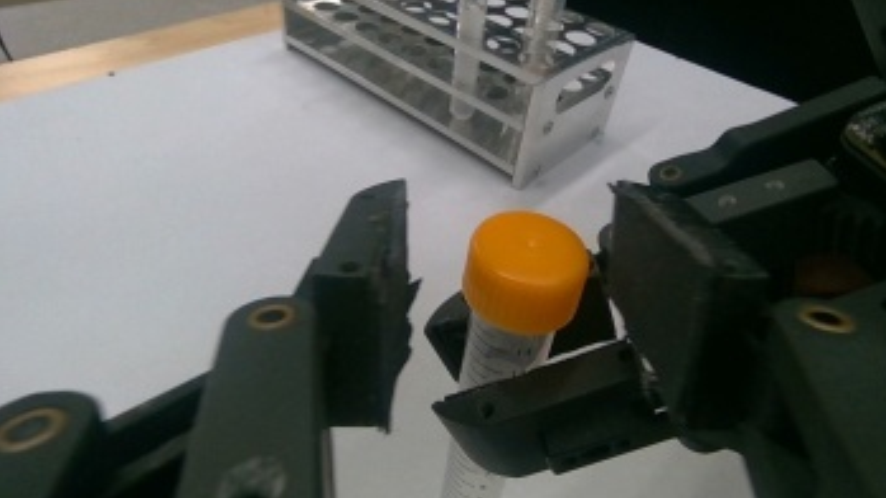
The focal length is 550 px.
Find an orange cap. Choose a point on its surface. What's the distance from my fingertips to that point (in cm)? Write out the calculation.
Where the fingertips would meet: pixel (503, 228), depth ≈ 11.2 cm
Orange cap: pixel (526, 265), depth ≈ 9.3 cm
Ahead = object depth - fingertip depth = 9.3 - 11.2 = -1.9 cm
Right of the fingertips ≈ 0.2 cm
Down from the fingertips ≈ 0.6 cm
Straight-line distance = √(ahead² + right² + down²) = √((-1.9)² + 0.2² + 0.6²) = 2.0 cm
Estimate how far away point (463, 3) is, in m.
0.310
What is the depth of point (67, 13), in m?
1.938
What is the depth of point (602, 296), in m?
0.128
